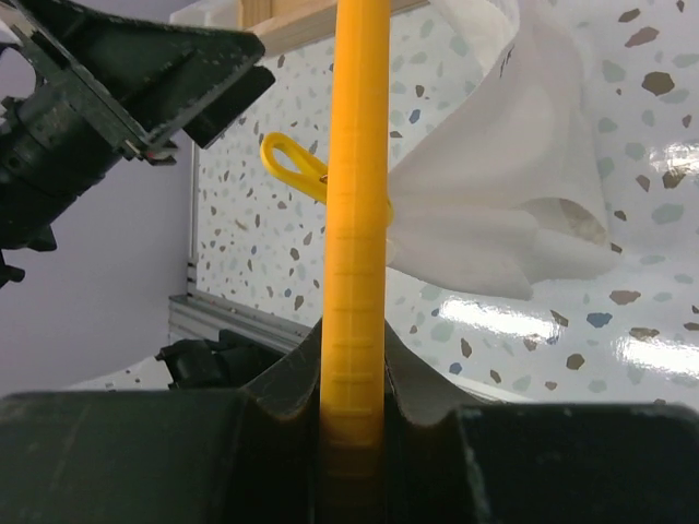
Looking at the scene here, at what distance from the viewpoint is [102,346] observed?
0.769m

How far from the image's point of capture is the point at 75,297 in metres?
0.725

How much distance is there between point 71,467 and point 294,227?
0.575 m

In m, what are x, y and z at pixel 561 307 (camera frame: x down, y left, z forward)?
(0.033, -0.176, 0.370)

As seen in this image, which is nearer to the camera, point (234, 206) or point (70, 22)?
point (70, 22)

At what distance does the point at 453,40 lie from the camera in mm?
424

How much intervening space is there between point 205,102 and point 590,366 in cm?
35.0

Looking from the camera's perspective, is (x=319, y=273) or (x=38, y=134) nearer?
(x=38, y=134)

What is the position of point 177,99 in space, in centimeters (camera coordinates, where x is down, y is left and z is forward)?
(-9.0, 9.6, 22.6)

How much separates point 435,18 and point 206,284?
560 millimetres

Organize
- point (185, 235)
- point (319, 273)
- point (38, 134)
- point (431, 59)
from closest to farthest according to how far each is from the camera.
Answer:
point (38, 134) < point (431, 59) < point (319, 273) < point (185, 235)

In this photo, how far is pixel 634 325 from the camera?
33.5 centimetres

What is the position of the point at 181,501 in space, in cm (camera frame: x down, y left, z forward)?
(1.7, 1.3, 3.1)

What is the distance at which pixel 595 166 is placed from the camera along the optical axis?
1.134 ft

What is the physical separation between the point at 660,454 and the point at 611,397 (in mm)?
375

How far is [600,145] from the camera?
344 mm

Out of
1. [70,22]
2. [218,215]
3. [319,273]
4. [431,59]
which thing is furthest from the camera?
[218,215]

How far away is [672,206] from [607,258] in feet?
0.186

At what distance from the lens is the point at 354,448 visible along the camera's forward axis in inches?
2.85

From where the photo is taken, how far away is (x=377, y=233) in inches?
2.97

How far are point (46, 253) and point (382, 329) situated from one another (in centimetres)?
79.3

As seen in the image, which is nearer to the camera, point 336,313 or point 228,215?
point 336,313

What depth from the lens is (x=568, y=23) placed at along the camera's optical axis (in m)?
0.354
